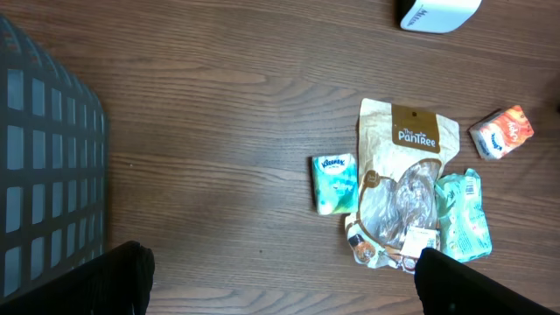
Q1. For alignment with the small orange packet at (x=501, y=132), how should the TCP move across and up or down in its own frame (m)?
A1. right: 0.315 / down: 0.072

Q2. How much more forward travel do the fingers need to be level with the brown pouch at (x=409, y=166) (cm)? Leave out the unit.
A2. 26.2

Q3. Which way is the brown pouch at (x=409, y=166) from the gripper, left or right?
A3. right

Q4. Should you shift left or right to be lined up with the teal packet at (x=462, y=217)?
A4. right

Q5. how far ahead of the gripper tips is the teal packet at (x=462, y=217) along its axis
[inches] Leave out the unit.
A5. 9.7

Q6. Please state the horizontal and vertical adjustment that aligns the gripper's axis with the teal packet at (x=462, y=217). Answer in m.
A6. right: 0.252 / down: 0.175

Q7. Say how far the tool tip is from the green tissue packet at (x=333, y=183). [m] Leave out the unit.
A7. 0.273

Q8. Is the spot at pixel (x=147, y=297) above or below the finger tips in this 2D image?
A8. below

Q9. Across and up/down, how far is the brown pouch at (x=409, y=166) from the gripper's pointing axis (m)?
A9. right: 0.170 / down: 0.103

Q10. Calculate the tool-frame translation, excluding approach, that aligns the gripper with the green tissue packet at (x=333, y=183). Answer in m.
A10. right: 0.066 / down: 0.114

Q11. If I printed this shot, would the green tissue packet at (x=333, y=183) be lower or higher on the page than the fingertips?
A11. higher

